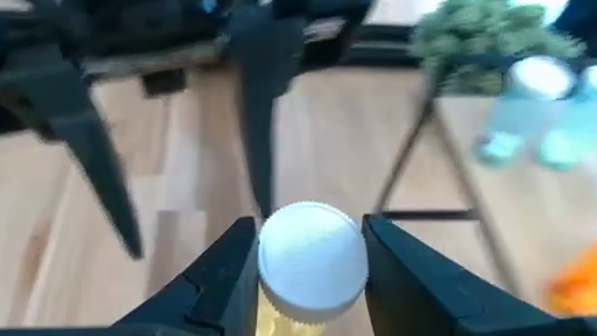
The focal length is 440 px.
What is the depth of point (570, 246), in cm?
22.9
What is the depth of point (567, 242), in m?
0.231
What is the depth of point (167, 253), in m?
0.371
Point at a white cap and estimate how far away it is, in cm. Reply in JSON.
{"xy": [310, 241], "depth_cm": 9.7}
